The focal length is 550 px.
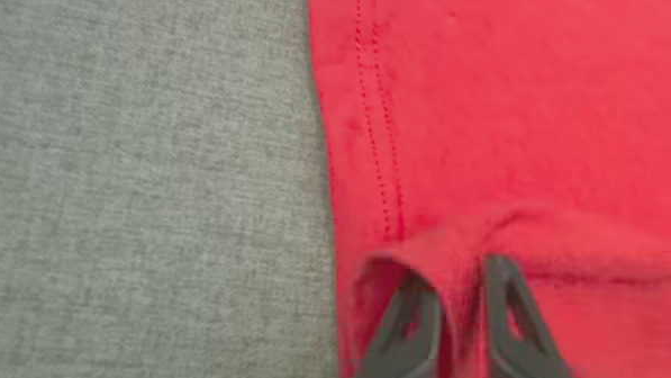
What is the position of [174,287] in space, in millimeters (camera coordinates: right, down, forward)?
(-32, 20, 117)

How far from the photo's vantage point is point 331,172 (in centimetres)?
13.2

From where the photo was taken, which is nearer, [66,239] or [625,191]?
[66,239]

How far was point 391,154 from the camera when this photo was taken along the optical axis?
0.136m

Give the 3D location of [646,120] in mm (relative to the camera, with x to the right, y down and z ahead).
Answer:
(96, -22, 159)

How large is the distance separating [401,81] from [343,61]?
0.016 m

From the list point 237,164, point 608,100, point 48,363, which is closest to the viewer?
point 48,363

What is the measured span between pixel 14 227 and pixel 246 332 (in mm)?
48

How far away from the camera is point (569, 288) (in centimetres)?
13.0

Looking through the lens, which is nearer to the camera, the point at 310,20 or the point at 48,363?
the point at 48,363

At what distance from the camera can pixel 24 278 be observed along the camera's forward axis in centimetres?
11.4

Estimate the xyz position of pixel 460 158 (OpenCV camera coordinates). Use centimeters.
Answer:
(3.2, -0.8, 14.1)

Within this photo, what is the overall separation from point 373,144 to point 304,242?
0.030 metres

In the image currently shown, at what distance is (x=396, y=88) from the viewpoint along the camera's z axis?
14.6 cm

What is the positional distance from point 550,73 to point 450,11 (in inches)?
1.37

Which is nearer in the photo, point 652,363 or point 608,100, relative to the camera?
point 652,363

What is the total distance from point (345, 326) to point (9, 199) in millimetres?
70

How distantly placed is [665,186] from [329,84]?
102 mm

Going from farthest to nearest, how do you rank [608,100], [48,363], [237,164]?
[608,100] → [237,164] → [48,363]

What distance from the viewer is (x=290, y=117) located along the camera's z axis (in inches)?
5.43

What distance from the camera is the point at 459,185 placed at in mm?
137

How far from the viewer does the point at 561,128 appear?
0.152 metres

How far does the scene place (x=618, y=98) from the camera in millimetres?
161
